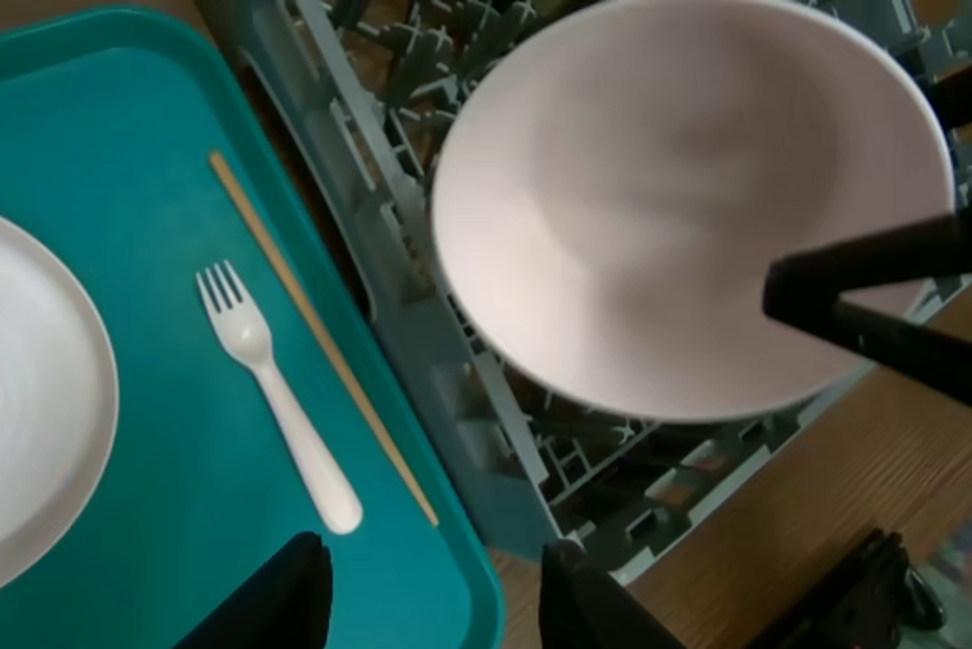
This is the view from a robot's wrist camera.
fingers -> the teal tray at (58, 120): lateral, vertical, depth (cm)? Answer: 18.6cm left, then 3.8cm up, then 24.6cm forward
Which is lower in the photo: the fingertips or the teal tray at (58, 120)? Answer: the fingertips
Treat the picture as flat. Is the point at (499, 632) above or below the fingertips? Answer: below
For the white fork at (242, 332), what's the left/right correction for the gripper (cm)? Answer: 10.1cm left
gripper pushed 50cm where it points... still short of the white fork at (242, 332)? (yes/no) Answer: no
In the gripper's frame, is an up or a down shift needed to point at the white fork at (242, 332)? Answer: down
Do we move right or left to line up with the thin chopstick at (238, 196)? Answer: left
